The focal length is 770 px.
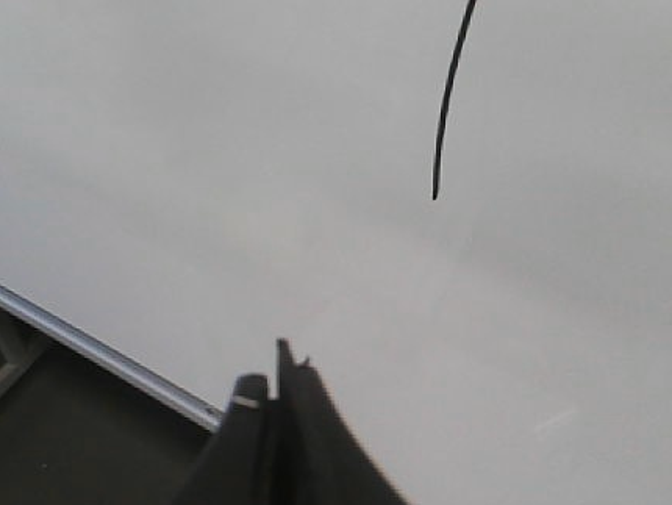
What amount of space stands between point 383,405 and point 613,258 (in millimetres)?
154

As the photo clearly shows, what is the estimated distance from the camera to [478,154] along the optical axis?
1.262 feet

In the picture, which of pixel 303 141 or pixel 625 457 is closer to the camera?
pixel 625 457

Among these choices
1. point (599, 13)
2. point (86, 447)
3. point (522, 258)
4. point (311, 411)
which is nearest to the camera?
point (311, 411)

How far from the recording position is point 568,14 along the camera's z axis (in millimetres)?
351

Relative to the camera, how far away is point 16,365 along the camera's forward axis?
4.051 feet

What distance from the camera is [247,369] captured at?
0.49 meters

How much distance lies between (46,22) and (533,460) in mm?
399

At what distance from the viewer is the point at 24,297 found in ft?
1.87

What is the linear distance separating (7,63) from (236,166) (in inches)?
7.84

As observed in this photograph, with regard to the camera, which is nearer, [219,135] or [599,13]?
[599,13]

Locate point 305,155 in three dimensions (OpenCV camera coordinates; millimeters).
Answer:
(-17, -54, 430)

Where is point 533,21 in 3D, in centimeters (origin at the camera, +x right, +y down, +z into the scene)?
(9.0, -10.6, 35.8)

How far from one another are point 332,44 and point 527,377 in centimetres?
19.9

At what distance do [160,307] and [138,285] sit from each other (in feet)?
0.07

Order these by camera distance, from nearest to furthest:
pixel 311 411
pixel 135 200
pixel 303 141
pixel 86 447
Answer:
pixel 311 411 → pixel 303 141 → pixel 135 200 → pixel 86 447

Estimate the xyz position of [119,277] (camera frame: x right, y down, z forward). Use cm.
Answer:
(-14.9, 1.7, 52.0)

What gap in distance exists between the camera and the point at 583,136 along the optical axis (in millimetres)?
361

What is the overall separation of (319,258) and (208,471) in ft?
1.18

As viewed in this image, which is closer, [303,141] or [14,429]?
[303,141]

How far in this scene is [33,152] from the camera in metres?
0.53

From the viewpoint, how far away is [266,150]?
44.0 centimetres

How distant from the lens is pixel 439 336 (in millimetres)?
421
